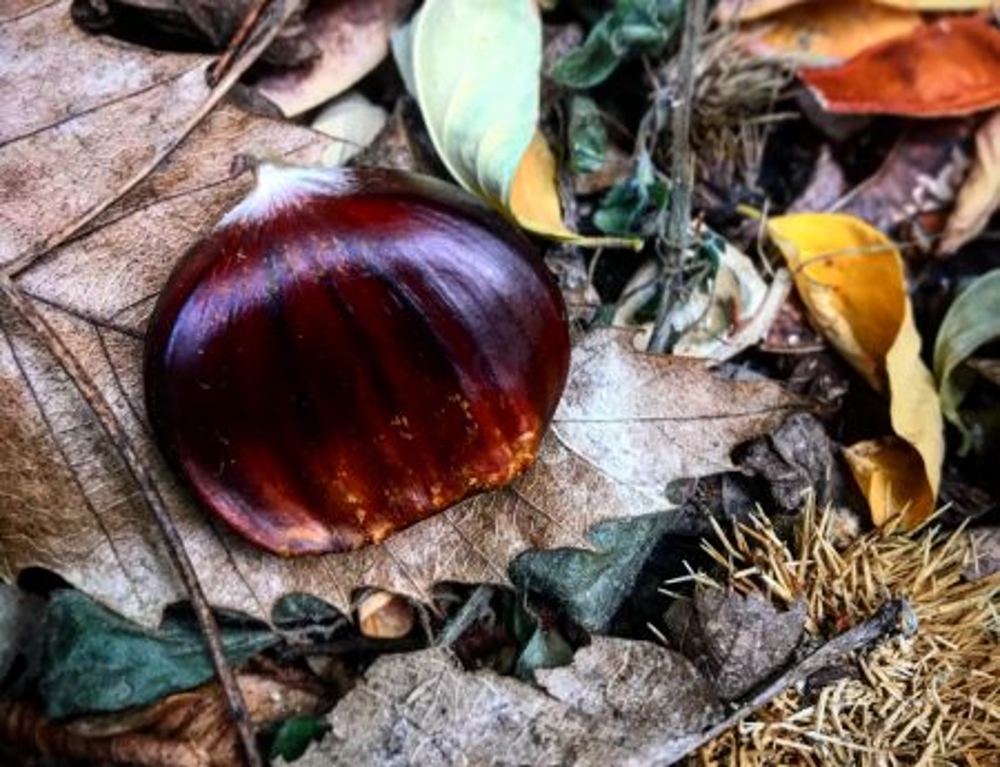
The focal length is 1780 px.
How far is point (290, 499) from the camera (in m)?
0.131
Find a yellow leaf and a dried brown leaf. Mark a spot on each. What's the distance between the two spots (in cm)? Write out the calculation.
Yellow leaf: pixel (874, 350), depth ~ 14.9 cm
Dried brown leaf: pixel (914, 176), depth ~ 16.0 cm
Offset across the image ~ 1.7 cm
Depth offset = 16.0 - 14.9 = 1.1 cm
Straight-line distance = sqrt(offset across the image**2 + depth offset**2) = sqrt(1.7**2 + 1.1**2) = 2.0 cm
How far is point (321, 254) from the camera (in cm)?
12.6
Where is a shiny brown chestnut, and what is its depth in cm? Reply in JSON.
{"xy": [354, 356], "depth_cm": 12.7}
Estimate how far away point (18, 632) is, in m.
0.139
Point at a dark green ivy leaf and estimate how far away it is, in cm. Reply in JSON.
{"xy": [127, 656], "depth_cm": 13.5}
